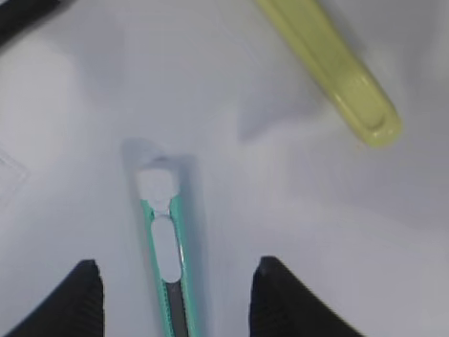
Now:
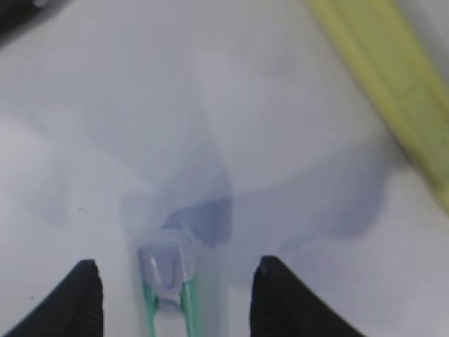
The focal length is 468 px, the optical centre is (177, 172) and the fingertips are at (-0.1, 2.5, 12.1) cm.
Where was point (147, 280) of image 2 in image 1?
[144, 197]
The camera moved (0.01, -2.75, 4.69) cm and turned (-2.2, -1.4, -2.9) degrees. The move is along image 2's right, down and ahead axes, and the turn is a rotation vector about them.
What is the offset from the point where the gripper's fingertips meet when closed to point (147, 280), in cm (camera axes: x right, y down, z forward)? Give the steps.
In image 1: (144, 197)
Lens distortion: small
Corrected for the turn = (144, 197) rotated by (2.2, 1.4, 2.9) degrees = (155, 178)
Parallax in y = 178 - 280 = -102 px
Pixels from centre = 178 - 172 = 6 px
Depth = (focal length · move down - pixels from centre · move ahead) / parallax = (468 · (-2.75) - 6 · 4.69) / (-102) = (-1287 - 28.14) / (-102) = -1315.14 / (-102) = 12.9 cm
Right of the camera = (x - centre x) · depth / focal length = (147 - 177) · 12.9 / 468 = -0.8 cm
Down from the camera = (y - centre y) · depth / focal length = (280 - 172) · 12.9 / 468 = 3.0 cm
From the fingertips = (right, down, depth) - fingertips = (-0.8, 3.0, 12.9) - (-0.1, 2.5, 12.1) = (-0.7, 0.5, 0.8) cm
Would the fingertips close on that exact spot? maybe
